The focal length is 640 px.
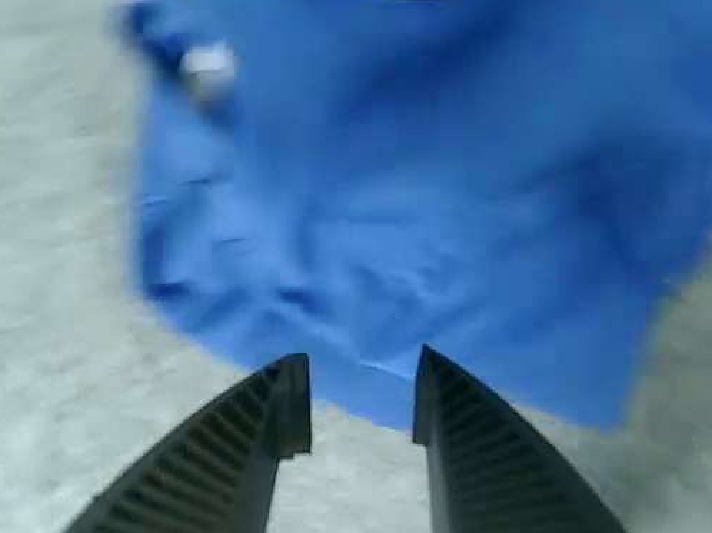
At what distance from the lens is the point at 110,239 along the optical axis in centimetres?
23.6

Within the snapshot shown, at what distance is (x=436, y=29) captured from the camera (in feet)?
0.697

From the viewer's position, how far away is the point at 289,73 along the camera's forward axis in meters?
0.218

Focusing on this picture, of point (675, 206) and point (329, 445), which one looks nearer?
point (675, 206)

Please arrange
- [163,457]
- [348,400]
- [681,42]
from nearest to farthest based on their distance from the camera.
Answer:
[163,457], [681,42], [348,400]

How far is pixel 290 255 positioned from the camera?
0.232m

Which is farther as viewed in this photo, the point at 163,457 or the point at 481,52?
the point at 481,52

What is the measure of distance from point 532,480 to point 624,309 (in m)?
0.147

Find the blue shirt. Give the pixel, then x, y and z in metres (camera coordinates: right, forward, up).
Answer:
(435,205), at (0.028, 0.224, 0.021)

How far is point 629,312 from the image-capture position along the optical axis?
224 millimetres

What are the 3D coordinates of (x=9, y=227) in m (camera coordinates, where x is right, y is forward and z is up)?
(-0.128, 0.238, 0.014)

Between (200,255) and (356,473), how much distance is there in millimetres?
102

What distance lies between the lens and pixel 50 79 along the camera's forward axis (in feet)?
0.739

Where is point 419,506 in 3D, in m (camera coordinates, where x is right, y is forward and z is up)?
(0.024, 0.248, -0.092)

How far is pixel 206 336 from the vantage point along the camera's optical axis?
9.42 inches

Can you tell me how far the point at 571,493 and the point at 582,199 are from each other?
146 mm

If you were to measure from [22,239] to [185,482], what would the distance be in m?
0.179

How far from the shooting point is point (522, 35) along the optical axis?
0.211 meters
